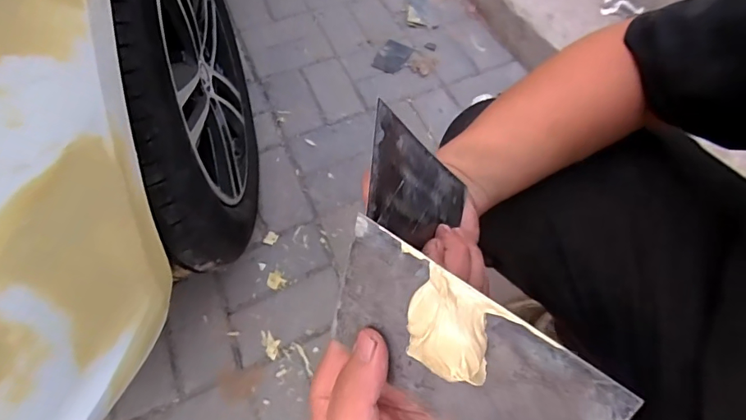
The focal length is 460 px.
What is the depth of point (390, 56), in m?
1.13
